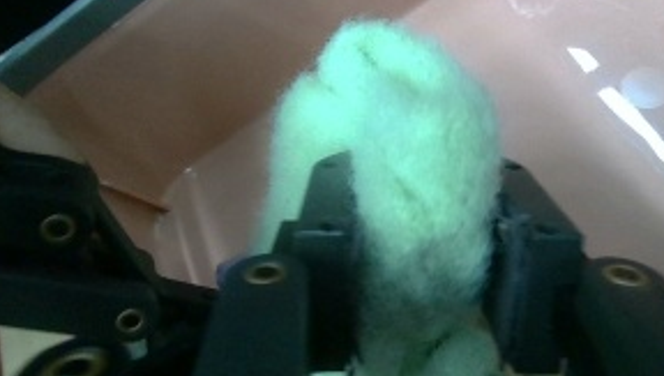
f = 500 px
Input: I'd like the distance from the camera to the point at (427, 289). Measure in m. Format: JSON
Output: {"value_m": 0.080}
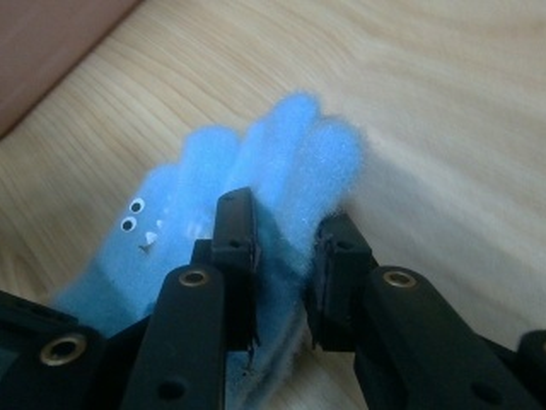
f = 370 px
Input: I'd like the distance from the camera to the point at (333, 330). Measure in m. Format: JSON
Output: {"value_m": 0.079}
